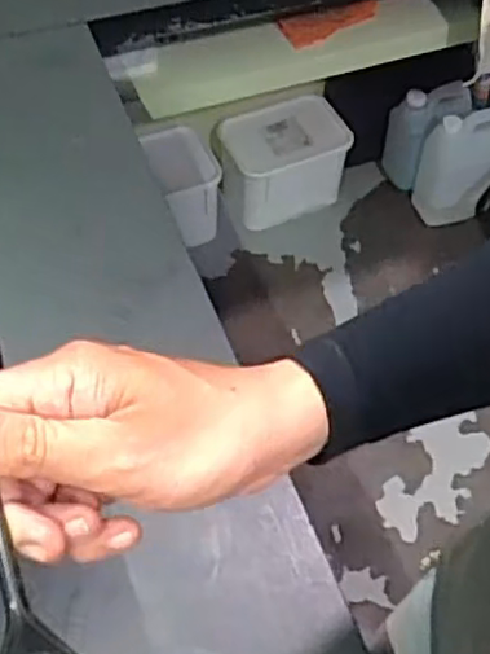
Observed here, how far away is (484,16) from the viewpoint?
1.124 m

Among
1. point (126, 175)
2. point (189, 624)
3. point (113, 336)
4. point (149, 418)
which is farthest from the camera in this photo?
point (126, 175)

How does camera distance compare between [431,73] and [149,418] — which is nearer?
[149,418]

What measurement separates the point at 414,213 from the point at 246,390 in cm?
169.7

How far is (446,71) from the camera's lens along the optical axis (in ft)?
5.795

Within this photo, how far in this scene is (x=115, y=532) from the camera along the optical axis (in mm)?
322

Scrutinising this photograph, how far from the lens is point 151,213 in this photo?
75.5 centimetres

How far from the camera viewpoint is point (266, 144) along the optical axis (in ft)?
5.916

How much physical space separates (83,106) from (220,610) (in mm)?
503

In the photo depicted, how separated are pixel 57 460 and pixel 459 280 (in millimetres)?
201

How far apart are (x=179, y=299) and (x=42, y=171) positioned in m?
0.186

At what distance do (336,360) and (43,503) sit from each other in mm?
126

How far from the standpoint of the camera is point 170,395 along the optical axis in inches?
12.14

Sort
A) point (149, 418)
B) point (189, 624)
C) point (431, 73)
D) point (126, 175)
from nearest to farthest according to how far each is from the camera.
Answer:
point (149, 418)
point (189, 624)
point (126, 175)
point (431, 73)

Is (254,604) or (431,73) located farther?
(431,73)

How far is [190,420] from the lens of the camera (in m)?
0.307

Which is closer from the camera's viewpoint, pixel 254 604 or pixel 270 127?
pixel 254 604

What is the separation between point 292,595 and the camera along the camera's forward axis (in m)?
0.573

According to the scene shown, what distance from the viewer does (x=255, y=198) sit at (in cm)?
184.0

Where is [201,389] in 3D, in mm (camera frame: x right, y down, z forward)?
(-17, 22, 315)

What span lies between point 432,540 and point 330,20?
92.0cm

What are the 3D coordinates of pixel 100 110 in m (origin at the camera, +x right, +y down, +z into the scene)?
(-0.151, -0.225, 0.823)

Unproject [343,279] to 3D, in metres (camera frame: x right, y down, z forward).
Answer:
(0.223, -0.112, 1.834)
